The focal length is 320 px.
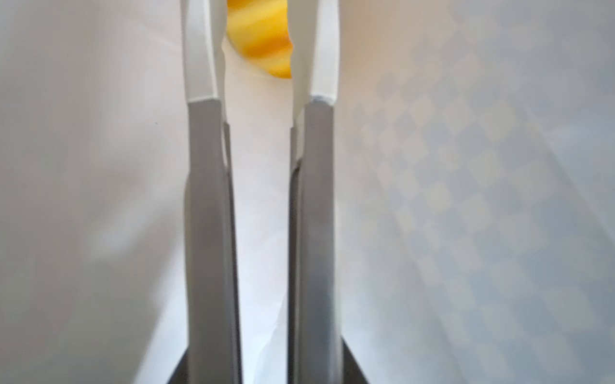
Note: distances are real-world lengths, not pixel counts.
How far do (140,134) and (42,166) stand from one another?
4.5 cm

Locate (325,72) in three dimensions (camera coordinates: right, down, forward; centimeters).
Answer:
(0.4, -2.4, 6.9)

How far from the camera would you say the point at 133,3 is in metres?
0.14

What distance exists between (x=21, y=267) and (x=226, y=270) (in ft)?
0.37

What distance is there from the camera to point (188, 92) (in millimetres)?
65

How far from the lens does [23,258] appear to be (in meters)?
0.12

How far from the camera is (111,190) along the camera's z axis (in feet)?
0.48

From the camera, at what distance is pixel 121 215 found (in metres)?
0.15

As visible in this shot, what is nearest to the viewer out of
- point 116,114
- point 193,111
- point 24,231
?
point 193,111

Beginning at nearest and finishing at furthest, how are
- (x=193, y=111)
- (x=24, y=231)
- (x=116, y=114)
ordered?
(x=193, y=111), (x=24, y=231), (x=116, y=114)

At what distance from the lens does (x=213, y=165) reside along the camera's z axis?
65 millimetres

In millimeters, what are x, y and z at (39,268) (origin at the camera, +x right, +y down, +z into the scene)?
(-114, 31, 126)

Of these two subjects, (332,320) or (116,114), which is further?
(116,114)

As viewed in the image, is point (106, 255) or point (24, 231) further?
point (106, 255)

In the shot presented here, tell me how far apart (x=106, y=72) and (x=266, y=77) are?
98 millimetres

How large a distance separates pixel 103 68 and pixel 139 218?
7.1cm

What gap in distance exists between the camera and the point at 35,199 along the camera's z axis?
0.12 m

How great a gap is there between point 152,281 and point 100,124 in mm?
81

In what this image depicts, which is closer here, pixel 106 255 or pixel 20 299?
pixel 20 299

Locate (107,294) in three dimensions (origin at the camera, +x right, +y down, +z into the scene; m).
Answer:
(-0.098, 0.047, 0.151)

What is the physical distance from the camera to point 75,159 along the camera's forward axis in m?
0.13

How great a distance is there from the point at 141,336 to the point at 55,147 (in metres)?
0.10

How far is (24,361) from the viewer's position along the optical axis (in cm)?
12.7
